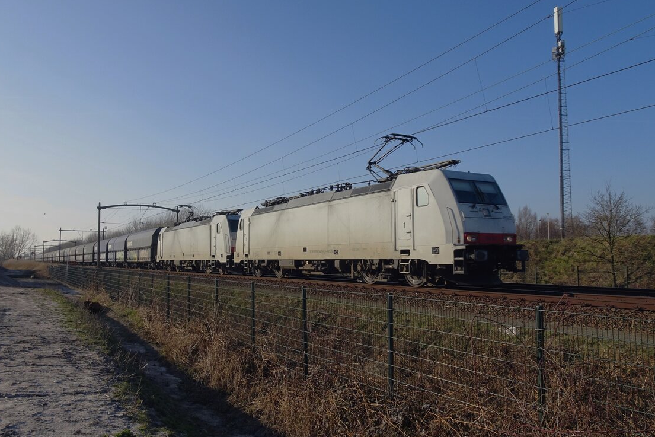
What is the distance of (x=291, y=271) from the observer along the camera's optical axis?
68.8 ft

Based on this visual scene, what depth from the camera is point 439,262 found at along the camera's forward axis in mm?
12140

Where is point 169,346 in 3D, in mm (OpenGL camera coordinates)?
(-3391, -2747, -10138)

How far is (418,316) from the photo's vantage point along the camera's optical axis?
26.1 ft

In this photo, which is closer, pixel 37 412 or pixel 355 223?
pixel 37 412

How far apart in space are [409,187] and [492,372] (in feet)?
28.9

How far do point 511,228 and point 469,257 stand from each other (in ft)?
6.01

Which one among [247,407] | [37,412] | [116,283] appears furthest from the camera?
[116,283]

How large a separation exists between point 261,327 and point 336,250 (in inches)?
323

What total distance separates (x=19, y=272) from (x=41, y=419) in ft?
174

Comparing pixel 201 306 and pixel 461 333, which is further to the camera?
pixel 201 306

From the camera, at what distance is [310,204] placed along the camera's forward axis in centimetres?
1829

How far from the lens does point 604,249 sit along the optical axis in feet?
71.4

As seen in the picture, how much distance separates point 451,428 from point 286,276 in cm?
1646

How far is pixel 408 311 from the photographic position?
642cm

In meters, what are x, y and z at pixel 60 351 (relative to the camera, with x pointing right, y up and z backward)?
(-4.86, -2.42, -8.61)

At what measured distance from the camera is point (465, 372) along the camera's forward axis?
518cm

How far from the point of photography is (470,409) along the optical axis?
451cm

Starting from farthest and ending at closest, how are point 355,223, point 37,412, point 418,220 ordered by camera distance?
point 355,223, point 418,220, point 37,412

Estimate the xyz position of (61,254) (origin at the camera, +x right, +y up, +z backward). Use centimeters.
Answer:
(-4077, -557, -7273)

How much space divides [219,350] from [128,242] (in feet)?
132

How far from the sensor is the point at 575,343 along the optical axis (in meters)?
6.00
